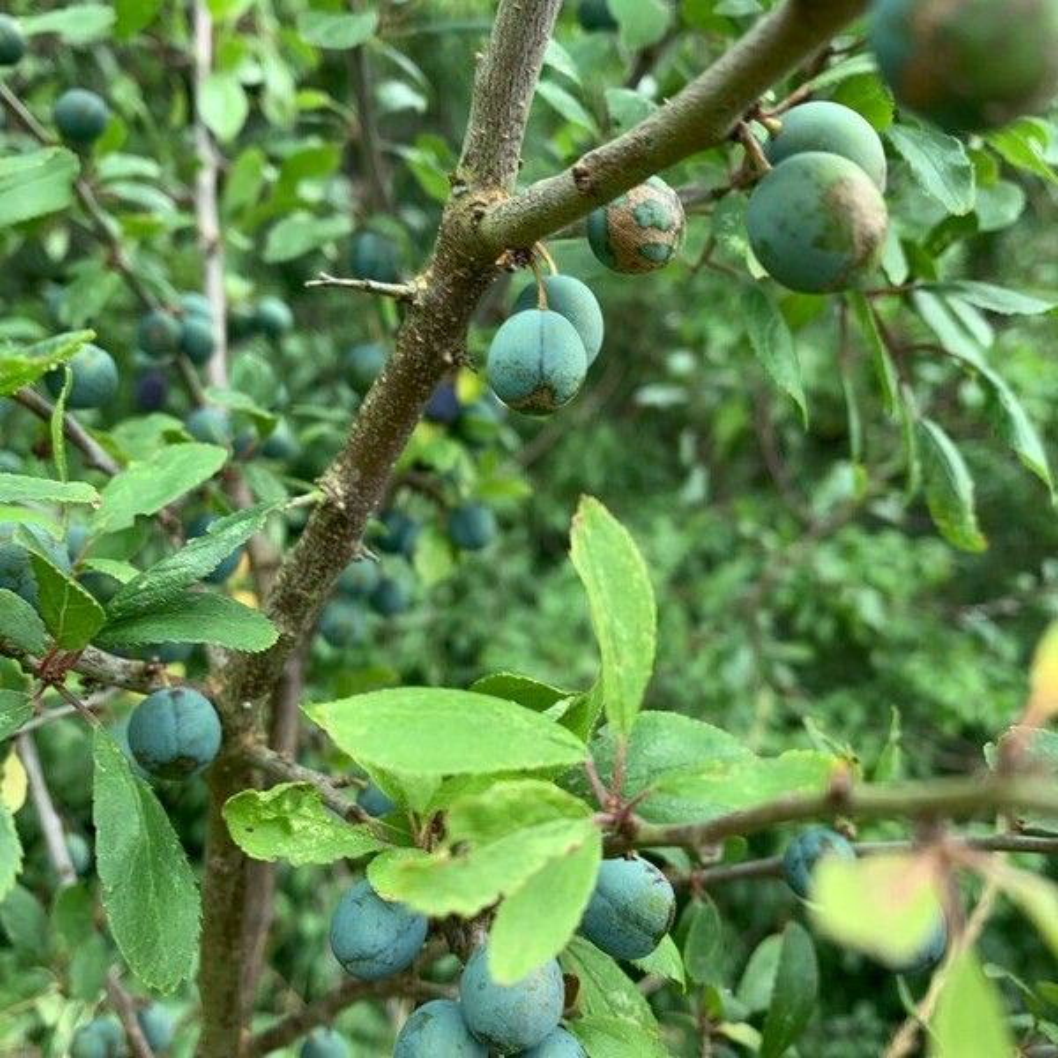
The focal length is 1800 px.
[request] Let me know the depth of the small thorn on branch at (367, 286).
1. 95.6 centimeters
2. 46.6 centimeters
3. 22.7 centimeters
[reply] 3. 22.7 centimeters
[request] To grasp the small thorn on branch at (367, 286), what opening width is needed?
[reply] 0.2 centimeters
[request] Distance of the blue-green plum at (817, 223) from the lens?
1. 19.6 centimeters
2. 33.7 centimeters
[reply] 1. 19.6 centimeters
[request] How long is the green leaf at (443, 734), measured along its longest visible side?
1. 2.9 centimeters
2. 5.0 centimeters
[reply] 1. 2.9 centimeters
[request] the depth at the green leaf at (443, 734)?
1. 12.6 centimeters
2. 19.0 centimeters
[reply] 2. 19.0 centimeters
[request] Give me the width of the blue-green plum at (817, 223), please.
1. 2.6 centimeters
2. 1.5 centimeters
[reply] 2. 1.5 centimeters
